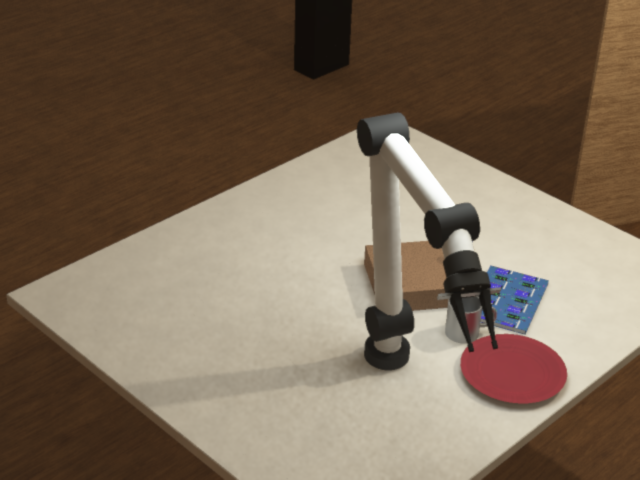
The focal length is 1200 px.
What's the straight distance from point (538, 280) over to the book at (515, 298)? In m, please. Leave out the unit.

0.10

depth of the mug at (471, 317)
In m, please. Leave out the unit.

2.62

What is the range offset of point (22, 95) behind point (589, 268)? In m, please. Leave out the unit.

1.93

Depth reading at point (409, 230)? In m, please. Leave out the unit.

3.03

I'd like the distance from the camera to the plate at (514, 369). In m, please. Leave out the unit.

2.59

Measure how much further back point (434, 253) is relative to point (249, 438). In m, please. Leave out the unit.

0.45

How far apart are the mug at (471, 317) and the plate at (514, 369) in real space, point to point? In m, please. Leave out the unit.

0.15

Give the depth of the book at (515, 298) relative to the camera. In m, please. Leave out the unit.

2.78

